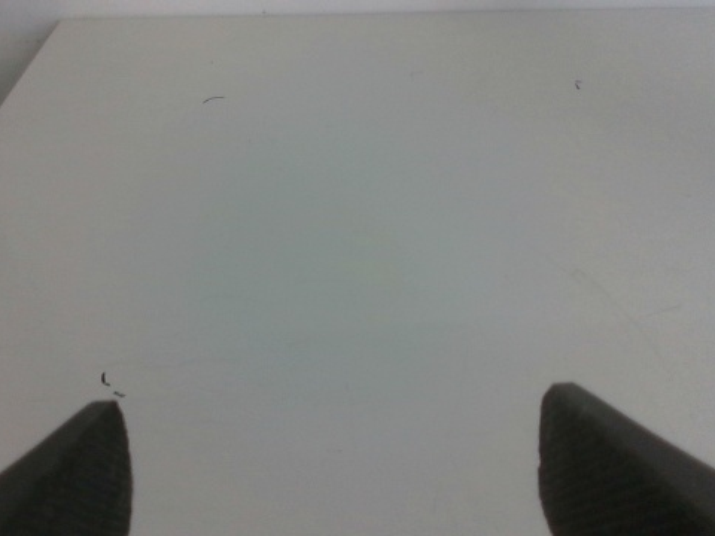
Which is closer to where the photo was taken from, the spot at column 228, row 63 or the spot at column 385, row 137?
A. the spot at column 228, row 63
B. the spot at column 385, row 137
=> B
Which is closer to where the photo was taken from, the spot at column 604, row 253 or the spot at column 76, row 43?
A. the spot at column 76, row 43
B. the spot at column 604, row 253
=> B
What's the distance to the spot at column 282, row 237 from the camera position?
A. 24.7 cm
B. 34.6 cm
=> B
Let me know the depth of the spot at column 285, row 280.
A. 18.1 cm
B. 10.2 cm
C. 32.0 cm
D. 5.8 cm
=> C
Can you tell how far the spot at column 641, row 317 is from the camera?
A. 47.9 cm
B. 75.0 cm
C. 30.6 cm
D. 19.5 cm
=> C
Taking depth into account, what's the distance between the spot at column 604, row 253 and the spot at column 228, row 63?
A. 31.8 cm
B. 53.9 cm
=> A
